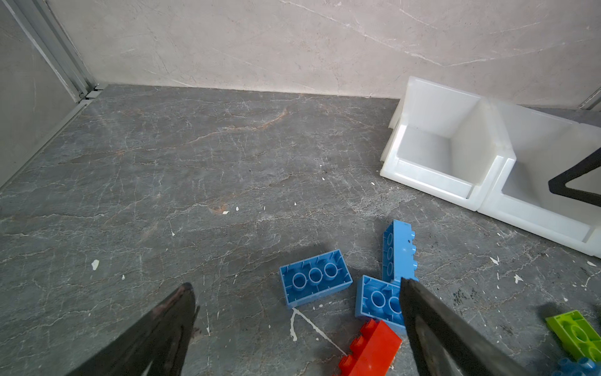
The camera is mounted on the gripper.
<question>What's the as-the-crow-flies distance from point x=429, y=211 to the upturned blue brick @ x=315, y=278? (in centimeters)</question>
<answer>18.0 cm</answer>
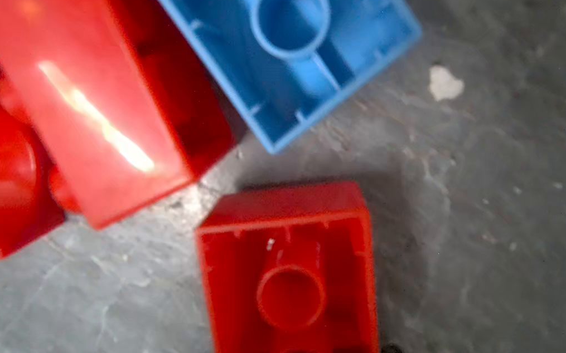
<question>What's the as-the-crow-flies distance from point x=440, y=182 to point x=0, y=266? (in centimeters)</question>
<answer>11.2 cm</answer>
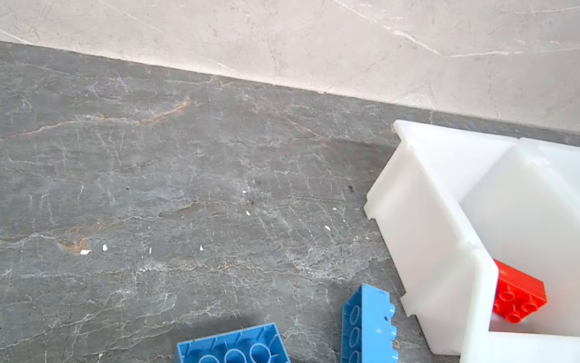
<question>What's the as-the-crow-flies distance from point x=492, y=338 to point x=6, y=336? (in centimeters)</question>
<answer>29.3 cm</answer>
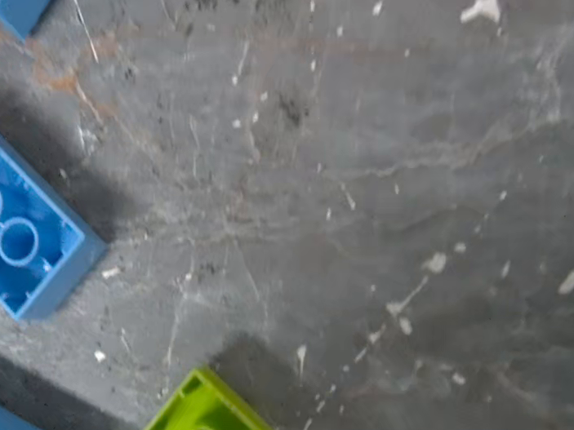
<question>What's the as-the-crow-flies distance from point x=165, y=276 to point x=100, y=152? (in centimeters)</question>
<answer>4.5 cm</answer>
